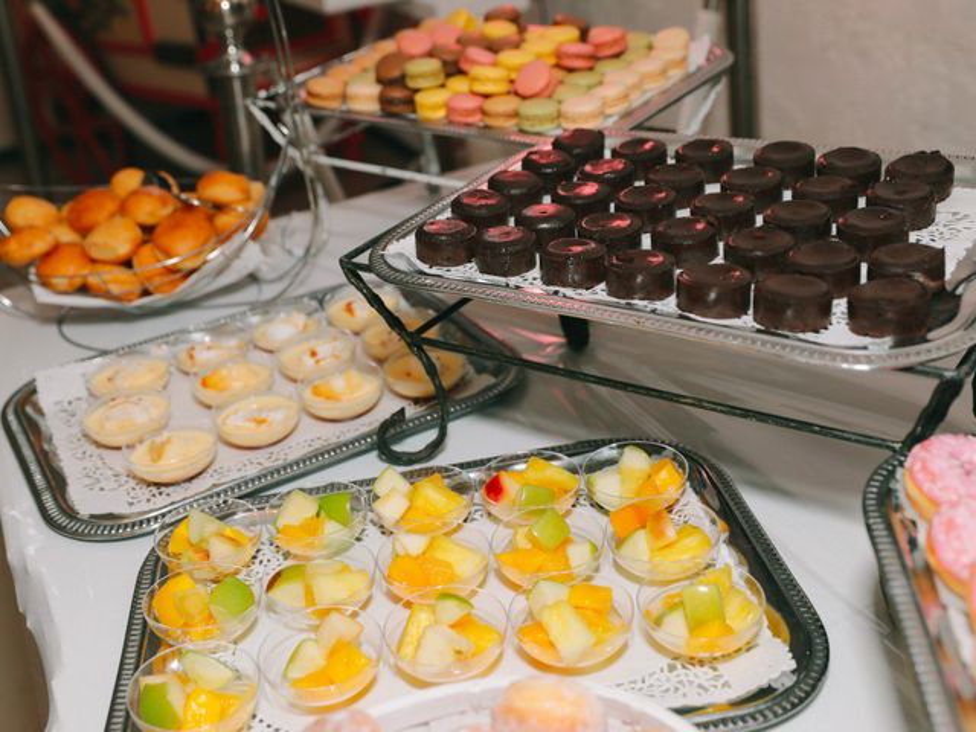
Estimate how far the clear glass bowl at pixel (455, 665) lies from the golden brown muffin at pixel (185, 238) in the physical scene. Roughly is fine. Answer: About 64 centimeters
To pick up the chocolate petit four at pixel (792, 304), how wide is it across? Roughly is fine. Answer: About 5 centimeters
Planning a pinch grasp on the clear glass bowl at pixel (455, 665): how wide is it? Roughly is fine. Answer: About 7 centimeters
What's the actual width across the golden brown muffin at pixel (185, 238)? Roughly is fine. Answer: About 6 centimeters
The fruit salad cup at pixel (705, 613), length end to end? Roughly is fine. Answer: About 7 centimeters
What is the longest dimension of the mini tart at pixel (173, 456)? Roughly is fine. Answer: About 7 centimeters
